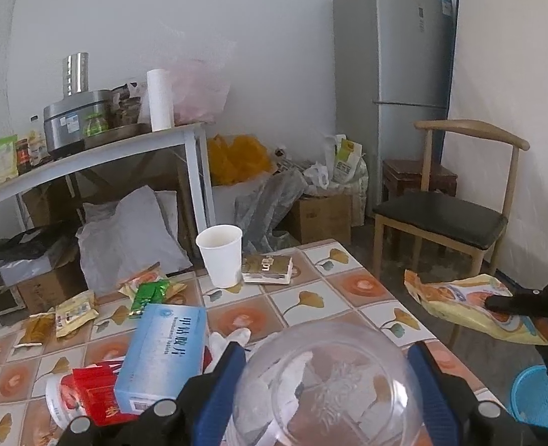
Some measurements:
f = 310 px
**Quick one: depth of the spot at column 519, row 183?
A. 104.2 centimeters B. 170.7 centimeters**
A. 104.2 centimeters

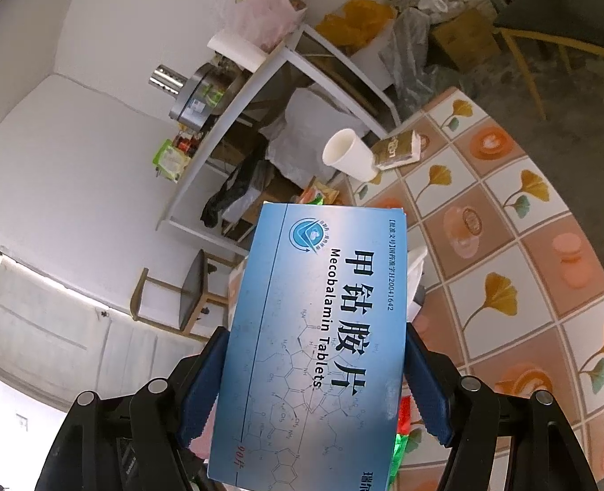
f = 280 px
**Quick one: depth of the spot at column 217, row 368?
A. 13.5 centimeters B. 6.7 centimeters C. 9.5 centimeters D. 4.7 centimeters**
C. 9.5 centimeters

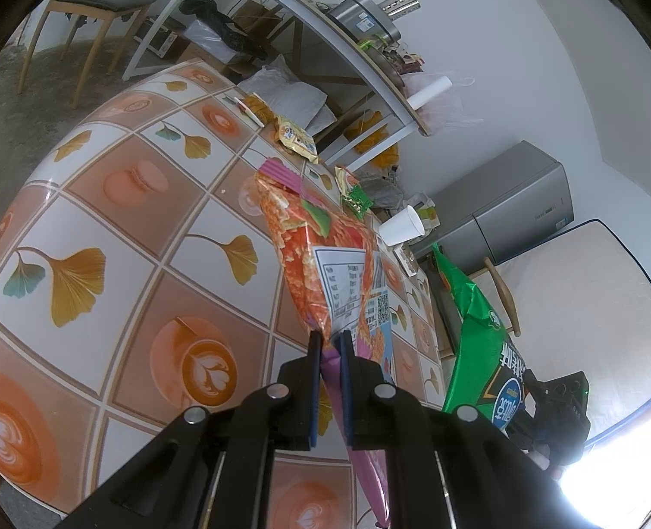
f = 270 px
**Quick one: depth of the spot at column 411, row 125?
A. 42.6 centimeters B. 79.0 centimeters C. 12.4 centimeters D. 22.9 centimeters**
B. 79.0 centimeters

